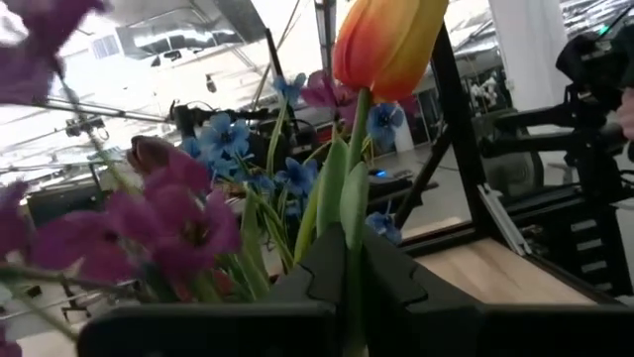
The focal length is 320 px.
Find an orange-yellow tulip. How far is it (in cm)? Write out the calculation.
Pixel: (390, 28)
Opposite edges: (343, 24), (430, 55)
Size in pixels = sqrt((430 - 343)^2 + (55 - 24)^2) = 92 px
True size: about 3.0 cm
Depth = focal length * true size / size in pixels = 320 * 3.0 / 92 = 10.4 cm
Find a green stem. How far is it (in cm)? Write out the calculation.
Pixel: (364, 104)
Opposite edges: (351, 170), (366, 88)
Size in pixels = sqrt((366 - 351)^2 + (170 - 88)^2) = 83 px
True size: about 2.7 cm
Depth = focal length * true size / size in pixels = 320 * 2.7 / 83 = 10.4 cm
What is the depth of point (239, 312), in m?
0.035
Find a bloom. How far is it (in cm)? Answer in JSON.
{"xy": [386, 119], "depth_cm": 24.5}
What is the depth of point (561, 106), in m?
0.677
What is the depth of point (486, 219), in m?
0.644
